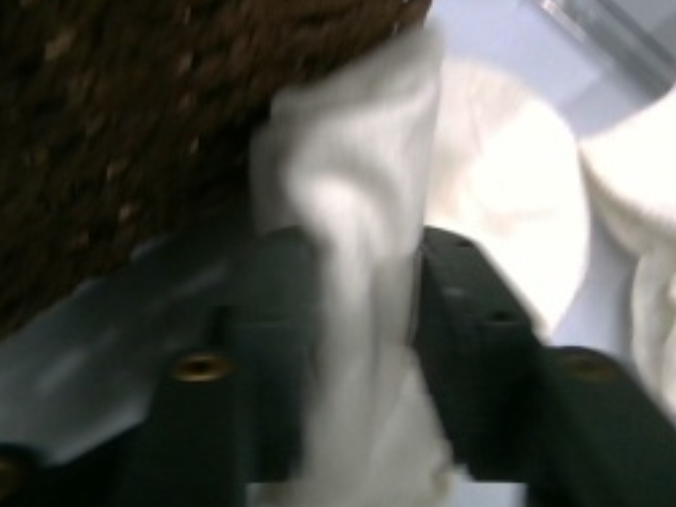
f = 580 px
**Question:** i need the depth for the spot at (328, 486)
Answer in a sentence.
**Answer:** Measured from the camera, the spot at (328, 486) is 9.3 centimetres away.

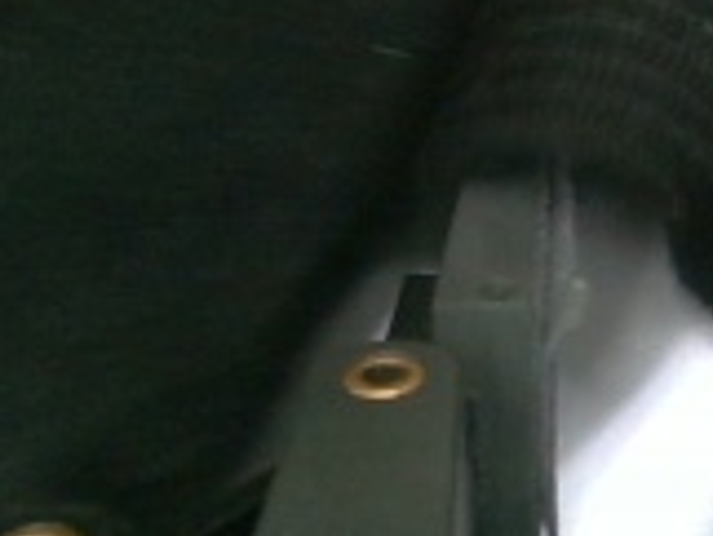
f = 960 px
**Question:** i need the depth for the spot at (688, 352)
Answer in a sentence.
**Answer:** Measured from the camera, the spot at (688, 352) is 10.8 centimetres away.

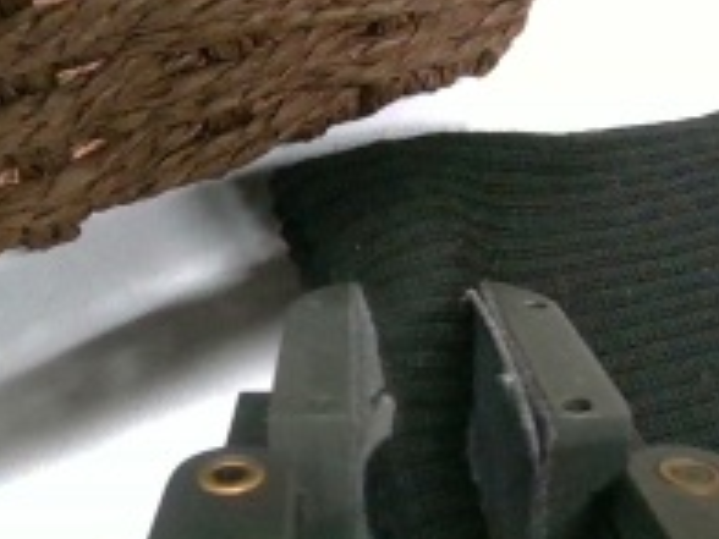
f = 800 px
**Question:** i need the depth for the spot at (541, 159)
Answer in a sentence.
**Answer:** Measured from the camera, the spot at (541, 159) is 12.1 centimetres away.

